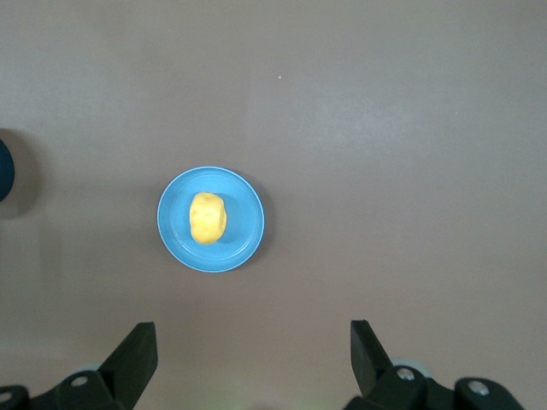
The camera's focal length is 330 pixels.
Tell me the distance between the camera and point column 72, row 62.
A: 46.5 in
B: 184.0 in
C: 23.4 in
D: 92.5 in
C

Point column 323, row 359 is how far from the camera?
A: 14.6 in
B: 82.4 in
C: 26.0 in
D: 46.3 in
C

depth from camera for point column 212, row 170
A: 10.9 in
B: 51.2 in
C: 110.7 in
D: 23.7 in
D

what is distance between point column 95, row 42 and point column 410, row 17
A: 11.9 in
B: 39.1 in
C: 70.9 in
D: 21.6 in
D

Estimate the distance between the camera and point column 421, row 213.
A: 23.6 in
B: 42.3 in
C: 75.5 in
D: 135.1 in
A

Find the distance between point column 95, row 42 and the camera.
A: 34.5 in
B: 51.7 in
C: 15.4 in
D: 23.0 in
D

Is point column 221, row 277 out past 43 in from the camera?
A: Yes
B: No
B

Quick one: depth of point column 410, row 17?
A: 51.1 in
B: 33.2 in
C: 21.5 in
D: 14.0 in
C

